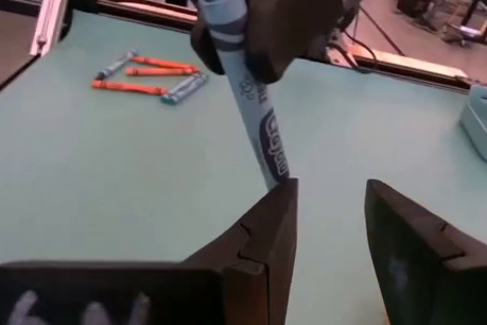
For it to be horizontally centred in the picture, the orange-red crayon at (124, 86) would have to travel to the right.
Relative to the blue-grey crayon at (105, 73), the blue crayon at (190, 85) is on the right in the image.
